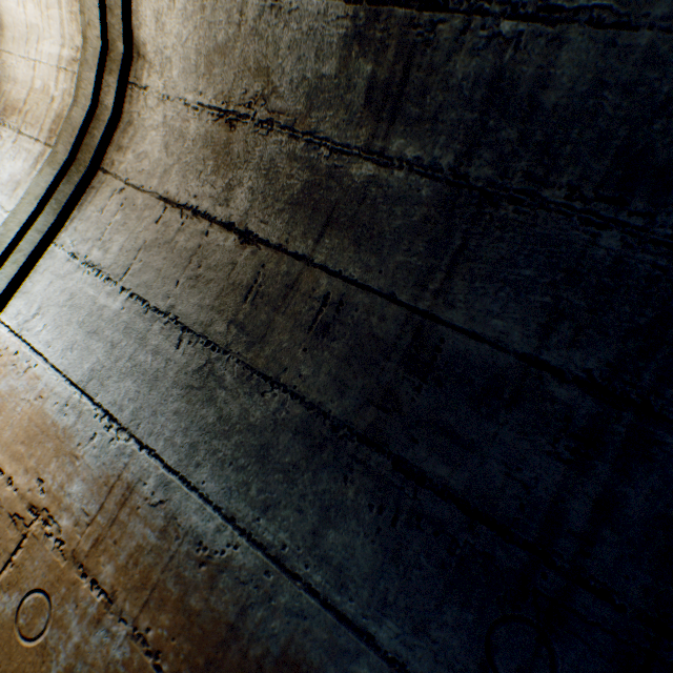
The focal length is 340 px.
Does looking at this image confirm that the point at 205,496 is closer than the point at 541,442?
No

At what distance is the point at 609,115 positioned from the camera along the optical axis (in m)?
0.66

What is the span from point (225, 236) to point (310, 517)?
833 millimetres

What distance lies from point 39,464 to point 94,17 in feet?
4.99

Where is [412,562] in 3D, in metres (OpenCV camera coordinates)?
(0.16, 0.47, 0.70)

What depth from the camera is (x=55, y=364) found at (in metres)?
1.10

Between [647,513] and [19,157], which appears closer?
[647,513]

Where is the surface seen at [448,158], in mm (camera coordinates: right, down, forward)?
(270, -430, 811)

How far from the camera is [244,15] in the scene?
0.98 metres

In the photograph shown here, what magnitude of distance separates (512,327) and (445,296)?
16 centimetres

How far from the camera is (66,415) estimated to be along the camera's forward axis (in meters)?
1.03

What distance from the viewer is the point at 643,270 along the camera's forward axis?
0.67 metres

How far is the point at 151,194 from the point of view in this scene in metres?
1.19

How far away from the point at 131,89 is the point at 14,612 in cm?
169

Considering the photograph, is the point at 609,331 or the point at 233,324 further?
the point at 233,324

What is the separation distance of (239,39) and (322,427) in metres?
1.15

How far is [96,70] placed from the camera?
1.23 metres

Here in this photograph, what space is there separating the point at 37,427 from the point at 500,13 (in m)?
1.63

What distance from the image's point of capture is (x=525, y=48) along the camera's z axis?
69cm

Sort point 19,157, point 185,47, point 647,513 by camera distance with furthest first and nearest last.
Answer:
1. point 19,157
2. point 185,47
3. point 647,513

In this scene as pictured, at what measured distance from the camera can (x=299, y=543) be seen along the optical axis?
76cm

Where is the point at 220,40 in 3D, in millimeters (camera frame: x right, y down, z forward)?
(-359, -914, 1039)

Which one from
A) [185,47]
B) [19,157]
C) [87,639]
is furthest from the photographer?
[19,157]
